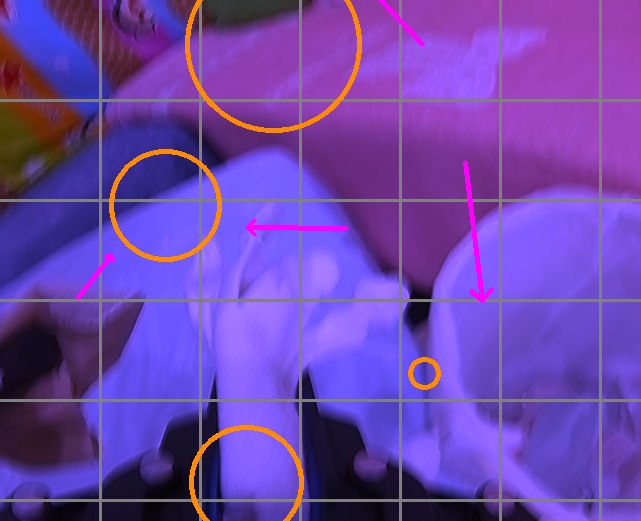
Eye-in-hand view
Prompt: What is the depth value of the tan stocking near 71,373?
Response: 139 mm

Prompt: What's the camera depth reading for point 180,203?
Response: 502 mm

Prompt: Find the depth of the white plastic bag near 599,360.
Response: 355 mm

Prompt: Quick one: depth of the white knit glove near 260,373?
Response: 94 mm

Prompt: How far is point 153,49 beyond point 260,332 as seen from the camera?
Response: 924 mm

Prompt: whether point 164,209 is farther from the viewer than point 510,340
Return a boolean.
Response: true

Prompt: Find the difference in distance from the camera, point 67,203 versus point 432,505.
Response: 646 mm

